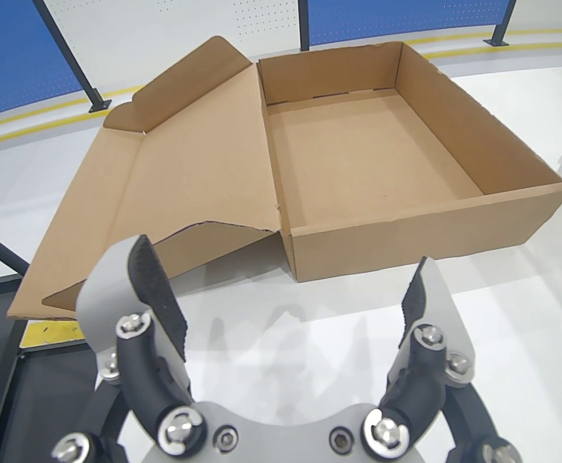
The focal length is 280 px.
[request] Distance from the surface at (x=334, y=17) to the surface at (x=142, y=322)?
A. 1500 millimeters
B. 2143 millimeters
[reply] B.
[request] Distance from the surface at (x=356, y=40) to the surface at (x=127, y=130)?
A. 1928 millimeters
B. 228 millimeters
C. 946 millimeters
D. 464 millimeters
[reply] A.
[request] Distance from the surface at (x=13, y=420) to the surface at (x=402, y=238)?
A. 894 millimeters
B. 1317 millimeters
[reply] A.
